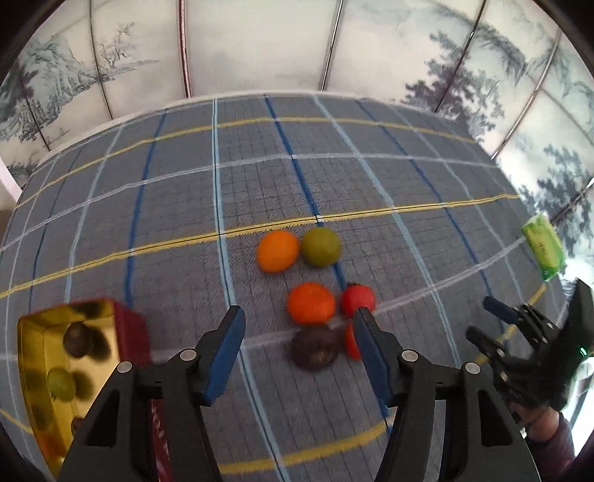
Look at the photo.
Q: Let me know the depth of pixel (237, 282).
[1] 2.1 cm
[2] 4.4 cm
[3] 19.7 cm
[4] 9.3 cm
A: [3]
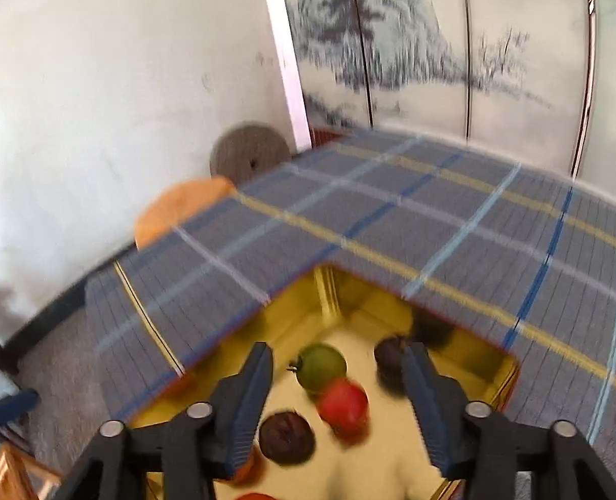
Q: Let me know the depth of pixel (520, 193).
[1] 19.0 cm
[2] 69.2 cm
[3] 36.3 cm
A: [3]
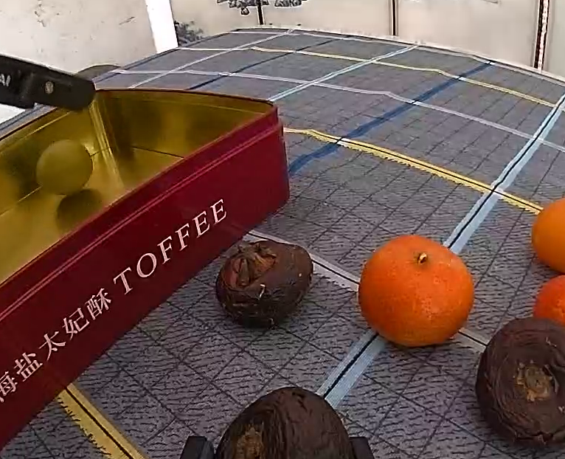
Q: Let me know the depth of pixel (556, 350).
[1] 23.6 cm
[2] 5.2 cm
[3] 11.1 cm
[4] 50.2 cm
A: [3]
